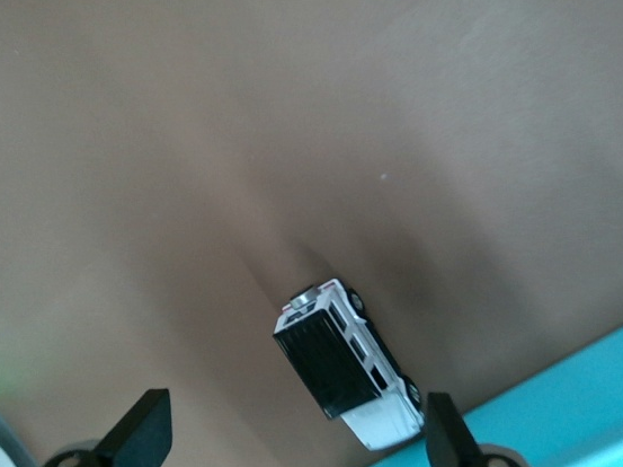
<question>How much extra depth does pixel (122,8) have over the jeep at (350,363)?</question>
<answer>5.7 cm.</answer>
<question>How far is pixel (59,188) located from the jeep at (350,363)?</question>
<answer>28.0 cm.</answer>
<question>Of pixel (256,393) and pixel (277,100), is the latter farther from the camera? (yes/no)</question>
<answer>No.</answer>
<question>Is it more than 59 cm from the camera to pixel (405,76)? (yes/no)</question>
<answer>No.</answer>
<question>Depth estimate for pixel (265,337), please.</question>
<answer>34.4 cm.</answer>
<question>19 cm — is pixel (118,184) closer than that to the camera? (yes/no)</question>
<answer>No.</answer>
